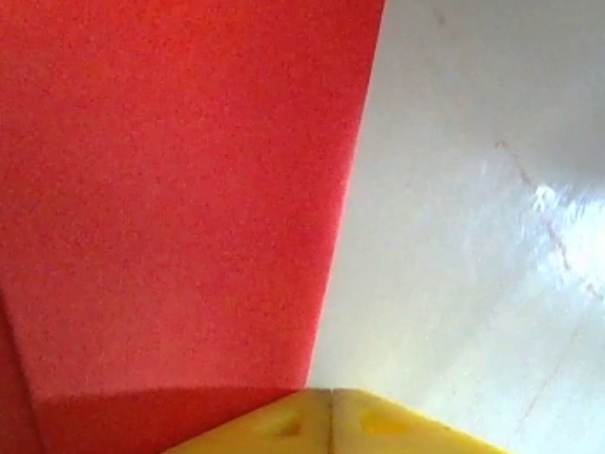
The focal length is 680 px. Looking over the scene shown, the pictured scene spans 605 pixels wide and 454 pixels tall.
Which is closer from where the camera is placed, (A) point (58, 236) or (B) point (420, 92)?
(A) point (58, 236)

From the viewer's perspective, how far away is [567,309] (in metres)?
0.135

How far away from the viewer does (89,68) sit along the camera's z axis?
0.063 m

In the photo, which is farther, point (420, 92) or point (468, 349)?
point (468, 349)

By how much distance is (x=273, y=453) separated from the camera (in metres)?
0.076

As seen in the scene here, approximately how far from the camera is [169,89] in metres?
0.069

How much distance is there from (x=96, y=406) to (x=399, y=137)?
0.050 metres

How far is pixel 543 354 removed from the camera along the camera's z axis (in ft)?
0.437

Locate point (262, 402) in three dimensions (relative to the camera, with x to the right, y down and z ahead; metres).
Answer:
(-0.005, 0.022, 0.090)

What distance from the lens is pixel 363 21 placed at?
82mm

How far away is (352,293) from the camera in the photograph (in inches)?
3.76

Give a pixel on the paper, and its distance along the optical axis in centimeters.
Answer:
(148, 108), 6.8 centimeters

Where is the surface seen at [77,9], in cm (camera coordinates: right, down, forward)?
(-2.0, -2.0, 6.1)

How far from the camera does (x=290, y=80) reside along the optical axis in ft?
0.256

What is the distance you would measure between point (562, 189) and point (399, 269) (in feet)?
0.136

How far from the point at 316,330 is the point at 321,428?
0.016 meters

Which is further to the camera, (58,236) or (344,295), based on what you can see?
(344,295)

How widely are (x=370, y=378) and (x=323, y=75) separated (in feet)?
0.154
